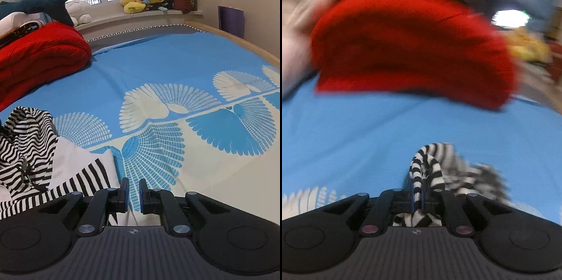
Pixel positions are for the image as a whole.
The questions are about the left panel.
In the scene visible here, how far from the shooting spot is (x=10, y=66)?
0.43 metres

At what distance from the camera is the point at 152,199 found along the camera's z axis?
3.67 inches

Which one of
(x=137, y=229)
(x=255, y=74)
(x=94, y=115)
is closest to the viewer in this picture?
(x=137, y=229)

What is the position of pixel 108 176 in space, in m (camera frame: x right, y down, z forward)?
(-0.048, 0.057, 0.243)

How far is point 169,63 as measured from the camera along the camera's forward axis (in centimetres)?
53.8

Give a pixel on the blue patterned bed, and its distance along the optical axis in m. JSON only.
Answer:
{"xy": [157, 64], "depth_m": 0.538}

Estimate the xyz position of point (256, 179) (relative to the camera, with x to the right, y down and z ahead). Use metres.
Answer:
(0.211, 0.069, 0.229)

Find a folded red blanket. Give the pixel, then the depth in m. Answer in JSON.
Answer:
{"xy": [30, 62], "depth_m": 0.465}

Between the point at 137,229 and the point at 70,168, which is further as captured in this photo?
the point at 70,168

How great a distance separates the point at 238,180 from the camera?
0.24m

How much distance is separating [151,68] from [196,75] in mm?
157

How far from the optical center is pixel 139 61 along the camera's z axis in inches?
22.66

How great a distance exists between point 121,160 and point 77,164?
0.283 feet

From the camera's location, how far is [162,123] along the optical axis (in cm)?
34.4

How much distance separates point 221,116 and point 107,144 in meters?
0.27

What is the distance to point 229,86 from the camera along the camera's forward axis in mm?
416

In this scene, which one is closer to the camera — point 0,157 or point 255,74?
point 0,157

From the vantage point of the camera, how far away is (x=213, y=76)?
0.46m

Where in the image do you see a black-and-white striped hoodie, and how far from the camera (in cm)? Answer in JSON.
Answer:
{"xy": [28, 151], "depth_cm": 32.3}

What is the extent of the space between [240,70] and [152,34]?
0.59 metres
